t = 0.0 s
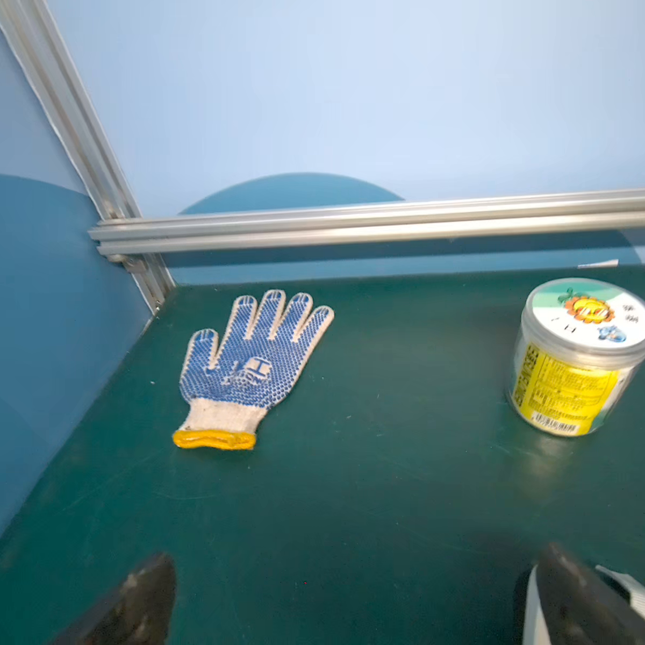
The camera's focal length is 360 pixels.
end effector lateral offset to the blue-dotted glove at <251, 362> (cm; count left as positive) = 9.8
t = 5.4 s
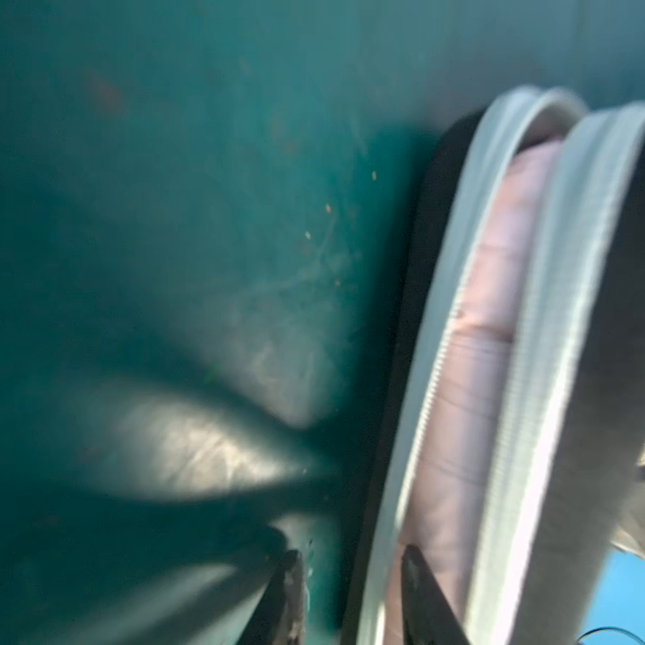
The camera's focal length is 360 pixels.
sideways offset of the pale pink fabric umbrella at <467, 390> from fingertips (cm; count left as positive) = -2.7
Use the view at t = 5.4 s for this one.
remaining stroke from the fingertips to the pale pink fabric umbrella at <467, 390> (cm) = 0.8
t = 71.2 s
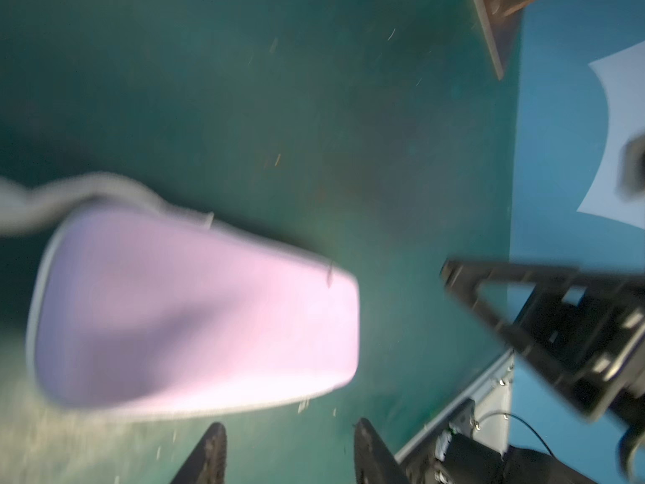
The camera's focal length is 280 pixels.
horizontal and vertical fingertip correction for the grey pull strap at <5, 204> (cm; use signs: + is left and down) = [12.1, -5.4]
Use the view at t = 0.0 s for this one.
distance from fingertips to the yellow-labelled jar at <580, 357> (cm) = 19.5
